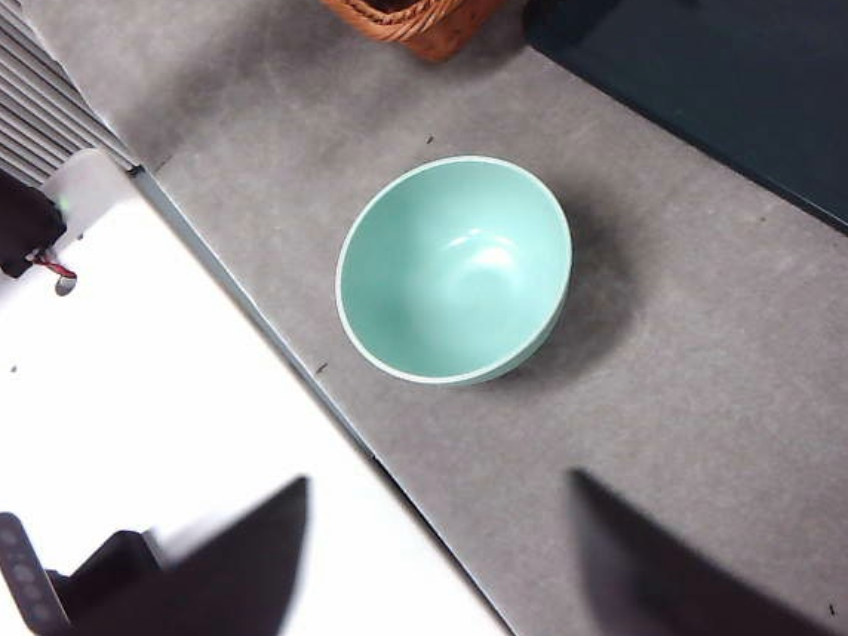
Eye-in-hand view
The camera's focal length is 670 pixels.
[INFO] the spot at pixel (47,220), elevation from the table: 2 centimetres
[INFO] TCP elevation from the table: 21 centimetres
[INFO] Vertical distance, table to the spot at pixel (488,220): 2 centimetres
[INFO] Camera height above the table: 33 centimetres
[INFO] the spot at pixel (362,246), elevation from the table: 5 centimetres
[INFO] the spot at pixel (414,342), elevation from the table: 2 centimetres
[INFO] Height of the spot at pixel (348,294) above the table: 5 centimetres
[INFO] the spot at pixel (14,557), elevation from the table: 10 centimetres
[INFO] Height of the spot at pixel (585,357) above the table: 0 centimetres
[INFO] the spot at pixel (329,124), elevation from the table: 0 centimetres
